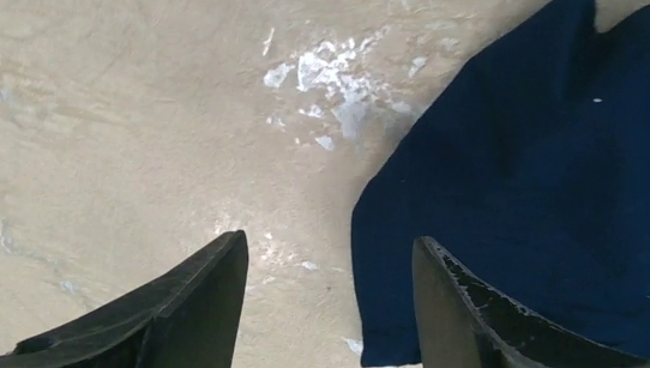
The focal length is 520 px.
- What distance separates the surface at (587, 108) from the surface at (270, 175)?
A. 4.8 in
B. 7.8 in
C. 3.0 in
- A.
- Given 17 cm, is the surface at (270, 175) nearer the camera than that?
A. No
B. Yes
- A.
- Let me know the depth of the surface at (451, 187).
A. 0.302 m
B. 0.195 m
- B.
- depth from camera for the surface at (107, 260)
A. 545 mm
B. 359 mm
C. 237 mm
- C.
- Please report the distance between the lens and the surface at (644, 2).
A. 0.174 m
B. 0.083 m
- A.
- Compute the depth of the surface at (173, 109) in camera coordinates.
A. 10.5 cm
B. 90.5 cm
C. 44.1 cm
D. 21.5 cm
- D.
